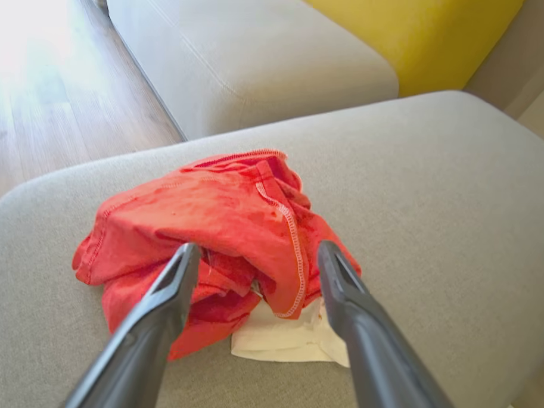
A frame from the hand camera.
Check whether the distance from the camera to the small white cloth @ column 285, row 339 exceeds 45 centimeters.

no

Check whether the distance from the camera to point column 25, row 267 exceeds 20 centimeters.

yes

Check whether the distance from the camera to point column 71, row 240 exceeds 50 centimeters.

no

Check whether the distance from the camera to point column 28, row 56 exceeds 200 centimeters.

no

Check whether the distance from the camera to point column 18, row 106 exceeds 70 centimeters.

yes

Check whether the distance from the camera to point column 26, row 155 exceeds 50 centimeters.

yes

